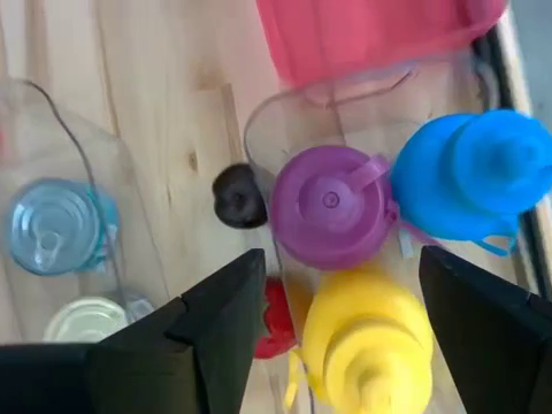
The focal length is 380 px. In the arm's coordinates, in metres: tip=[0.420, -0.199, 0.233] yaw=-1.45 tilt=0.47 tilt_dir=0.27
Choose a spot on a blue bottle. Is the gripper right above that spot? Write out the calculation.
Blue bottle: at (473, 173)
Where the gripper would land: (349, 260)
Error right in the picture ≈ 0.053 m
Error up in the picture ≈ 0.038 m
Picture right, in the arm's axes = (cos(yaw), sin(yaw)) = (cos(-1.45), sin(-1.45)) = (0.121, -0.993)
Picture up, in the arm's axes = (-sin(yaw), cos(yaw)) = (0.993, 0.121)
Move = error right · picture right + error up · picture up = 0.053 · (0.121, -0.993) + 0.038 · (0.993, 0.121) = (0.044, -0.048) m
New position = tip + move = (0.420, -0.199) + (0.044, -0.048) = (0.464, -0.247) m
Distance to move = √(0.044² + (-0.048)²) = 0.065 m
Lined up (within 0.02 m)? 0.065 ≥ 0.02, so no
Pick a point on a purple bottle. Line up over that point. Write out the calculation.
Purple bottle: at (331, 207)
Where the gripper would land: (349, 260)
Error right in the picture ≈ -0.008 m
Error up in the picture ≈ 0.022 m
Picture right, in the arm's axes = (cos(yaw), sin(yaw)) = (cos(-1.45), sin(-1.45)) = (0.121, -0.993)
Picture up, in the arm's axes = (-sin(yaw), cos(yaw)) = (0.993, 0.121)
Move = error right · picture right + error up · picture up = -0.008 · (0.121, -0.993) + 0.022 · (0.993, 0.121) = (0.021, 0.011) m
New position = tip + move = (0.420, -0.199) + (0.021, 0.011) = (0.441, -0.188) m
Distance to move = √(0.021² + 0.011²) = 0.024 m
Lined up to begin with (within 0.02 m)? 0.024 ≥ 0.02, so no
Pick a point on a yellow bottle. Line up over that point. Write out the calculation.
Yellow bottle: at (366, 334)
Where the gripper would land: (349, 260)
Error right in the picture ≈ 0.006 m
Error up in the picture ≈ -0.032 m
Picture right, in the arm's axes = (cos(yaw), sin(yaw)) = (cos(-1.45), sin(-1.45)) = (0.121, -0.993)
Picture up, in the arm's axes = (-sin(yaw), cos(yaw)) = (0.993, 0.121)
Move = error right · picture right + error up · picture up = 0.006 · (0.121, -0.993) + (-0.032) · (0.993, 0.121) = (-0.031, -0.010) m
New position = tip + move = (0.420, -0.199) + (-0.031, -0.010) = (0.389, -0.209) m
Distance to move = √((-0.031)² + (-0.010)²) = 0.033 m
Lined up to begin with (within 0.02 m)? 0.033 ≥ 0.02, so no
